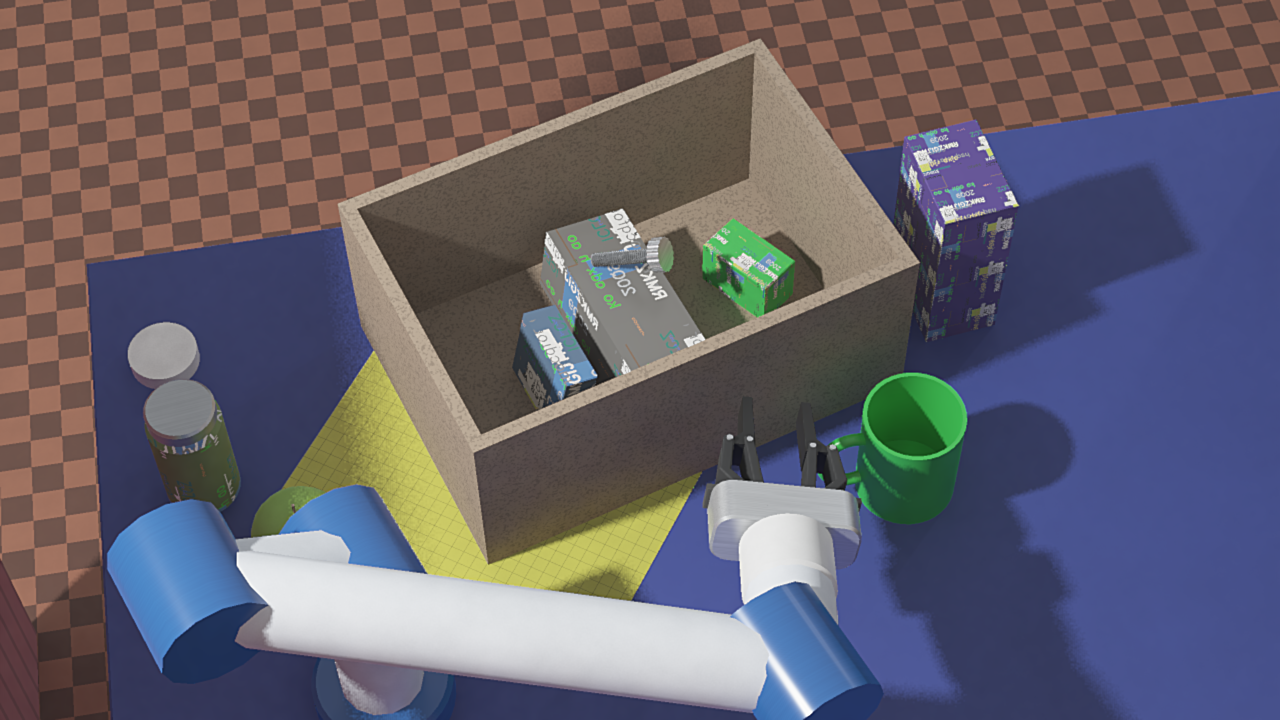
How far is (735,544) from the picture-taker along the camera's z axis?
5.477ft

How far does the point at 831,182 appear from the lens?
1.884m

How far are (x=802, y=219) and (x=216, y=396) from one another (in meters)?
0.515

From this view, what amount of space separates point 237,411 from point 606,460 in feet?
1.100

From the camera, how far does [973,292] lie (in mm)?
1930

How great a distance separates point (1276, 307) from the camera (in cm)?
199.0

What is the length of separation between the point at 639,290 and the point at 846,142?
3.515ft

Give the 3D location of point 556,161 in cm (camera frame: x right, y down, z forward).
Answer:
(-6.9, -16.3, 191.8)

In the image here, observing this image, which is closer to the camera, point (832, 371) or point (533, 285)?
point (832, 371)

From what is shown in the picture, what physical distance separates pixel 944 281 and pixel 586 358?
29.9 cm

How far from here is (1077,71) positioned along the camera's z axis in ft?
9.822

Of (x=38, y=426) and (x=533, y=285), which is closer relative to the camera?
(x=533, y=285)

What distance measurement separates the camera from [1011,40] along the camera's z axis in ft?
9.923

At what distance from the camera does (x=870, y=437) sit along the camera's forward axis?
5.926ft

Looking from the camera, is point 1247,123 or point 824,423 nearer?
point 824,423

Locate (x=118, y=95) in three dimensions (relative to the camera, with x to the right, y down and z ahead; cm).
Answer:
(-66.8, -33.9, 298.9)

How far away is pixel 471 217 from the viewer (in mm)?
1923

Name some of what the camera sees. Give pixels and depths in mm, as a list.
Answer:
- mug (909,430): 1902 mm
- cap (163,354): 1956 mm
